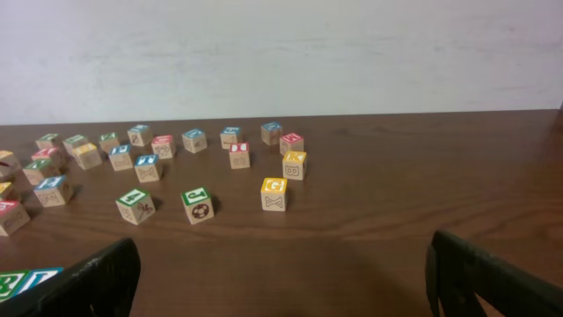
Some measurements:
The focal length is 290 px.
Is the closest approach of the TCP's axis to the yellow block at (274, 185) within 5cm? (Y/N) N.
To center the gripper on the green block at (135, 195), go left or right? Left.
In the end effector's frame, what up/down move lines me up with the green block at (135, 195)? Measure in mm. Down by 120mm.
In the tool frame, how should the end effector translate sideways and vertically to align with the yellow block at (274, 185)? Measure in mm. Left by 6mm and down by 109mm.
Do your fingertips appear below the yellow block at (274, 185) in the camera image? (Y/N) Y.
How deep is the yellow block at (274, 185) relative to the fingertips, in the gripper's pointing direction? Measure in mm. Approx. 239mm.
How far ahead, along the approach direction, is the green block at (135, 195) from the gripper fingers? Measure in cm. Approx. 23.1cm.
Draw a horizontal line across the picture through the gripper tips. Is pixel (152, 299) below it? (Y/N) Y.
